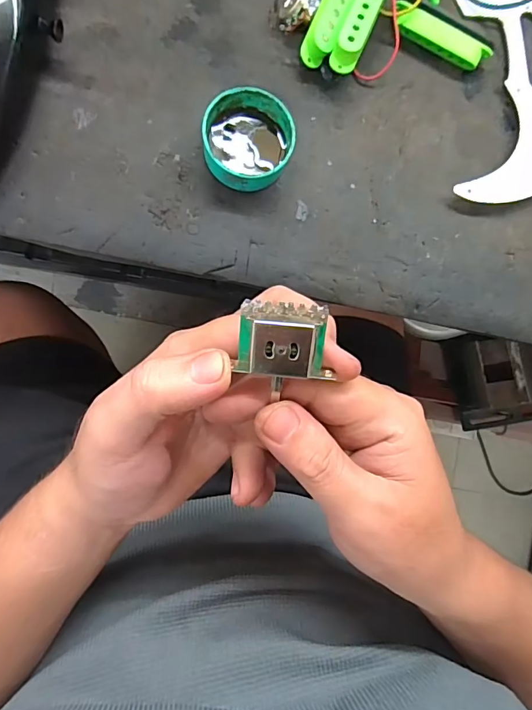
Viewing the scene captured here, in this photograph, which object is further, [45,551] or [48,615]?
[48,615]

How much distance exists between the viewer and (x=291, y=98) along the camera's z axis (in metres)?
0.325

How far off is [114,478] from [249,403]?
0.225 ft

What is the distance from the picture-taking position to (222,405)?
19.5 cm

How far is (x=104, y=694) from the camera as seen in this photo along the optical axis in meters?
0.270

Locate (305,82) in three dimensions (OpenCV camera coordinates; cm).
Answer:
(2.9, -20.2, 32.7)

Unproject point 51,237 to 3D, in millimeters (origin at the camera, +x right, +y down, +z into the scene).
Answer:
(-144, -79, 301)

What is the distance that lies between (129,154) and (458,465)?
1.122 meters

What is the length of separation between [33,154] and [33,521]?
234 mm

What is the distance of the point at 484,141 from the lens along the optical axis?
338 millimetres

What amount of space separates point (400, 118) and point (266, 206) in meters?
0.126

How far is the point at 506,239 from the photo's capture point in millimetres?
342

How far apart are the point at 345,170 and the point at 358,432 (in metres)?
0.211

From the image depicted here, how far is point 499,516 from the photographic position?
1.141 meters

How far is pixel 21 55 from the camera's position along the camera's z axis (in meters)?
0.274

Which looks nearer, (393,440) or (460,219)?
(393,440)

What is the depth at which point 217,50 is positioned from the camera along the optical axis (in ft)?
1.048

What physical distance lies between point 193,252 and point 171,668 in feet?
0.857

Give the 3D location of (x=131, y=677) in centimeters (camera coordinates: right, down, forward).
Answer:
(-8.0, 19.2, 27.3)

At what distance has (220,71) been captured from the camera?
1.044 feet

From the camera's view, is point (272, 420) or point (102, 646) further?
point (102, 646)

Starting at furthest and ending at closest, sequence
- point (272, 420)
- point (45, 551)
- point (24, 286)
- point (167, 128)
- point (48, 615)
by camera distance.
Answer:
point (24, 286), point (167, 128), point (48, 615), point (45, 551), point (272, 420)

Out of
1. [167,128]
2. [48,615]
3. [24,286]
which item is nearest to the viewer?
[48,615]
